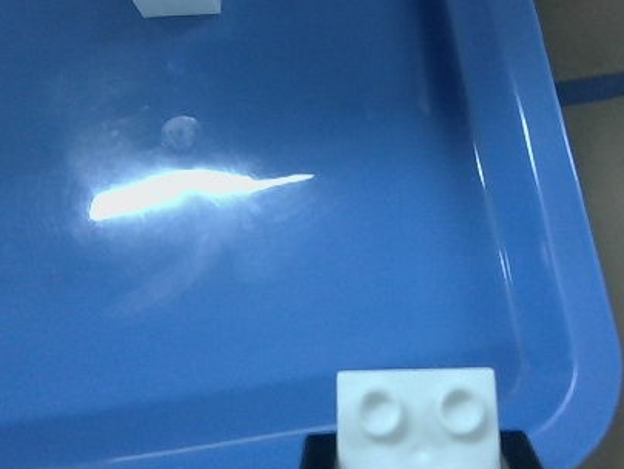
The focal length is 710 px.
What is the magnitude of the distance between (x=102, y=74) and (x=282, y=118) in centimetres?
7.6

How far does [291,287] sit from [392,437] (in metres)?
0.119

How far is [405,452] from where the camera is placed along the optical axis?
136 mm

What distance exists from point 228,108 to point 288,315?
84 mm

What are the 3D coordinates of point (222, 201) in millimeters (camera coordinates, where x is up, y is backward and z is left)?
(12, -265, 33)

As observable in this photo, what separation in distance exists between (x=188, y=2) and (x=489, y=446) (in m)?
0.211

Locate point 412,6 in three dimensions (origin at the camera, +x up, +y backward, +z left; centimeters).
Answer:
(9.0, -27.6, -3.9)

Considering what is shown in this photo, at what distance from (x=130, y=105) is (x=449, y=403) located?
0.192 meters

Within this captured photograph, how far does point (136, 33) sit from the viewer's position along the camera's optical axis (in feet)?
0.956

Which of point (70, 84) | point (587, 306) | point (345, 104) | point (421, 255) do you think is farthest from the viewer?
point (70, 84)

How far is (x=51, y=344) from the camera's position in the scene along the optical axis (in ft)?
0.855

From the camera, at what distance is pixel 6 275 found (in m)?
0.271

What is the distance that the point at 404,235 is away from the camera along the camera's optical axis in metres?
0.251

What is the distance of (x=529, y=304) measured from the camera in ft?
0.752

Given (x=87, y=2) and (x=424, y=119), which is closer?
(x=424, y=119)

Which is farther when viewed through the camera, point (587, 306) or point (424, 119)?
point (424, 119)

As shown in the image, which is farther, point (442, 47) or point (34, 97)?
point (34, 97)

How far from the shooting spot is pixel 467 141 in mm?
257

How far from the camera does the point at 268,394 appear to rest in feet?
0.799

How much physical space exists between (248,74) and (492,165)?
101mm

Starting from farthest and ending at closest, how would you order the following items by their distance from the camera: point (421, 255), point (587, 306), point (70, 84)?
point (70, 84) → point (421, 255) → point (587, 306)

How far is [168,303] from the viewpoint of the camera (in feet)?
0.846

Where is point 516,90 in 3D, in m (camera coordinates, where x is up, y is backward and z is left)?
(0.048, -0.230, -0.068)
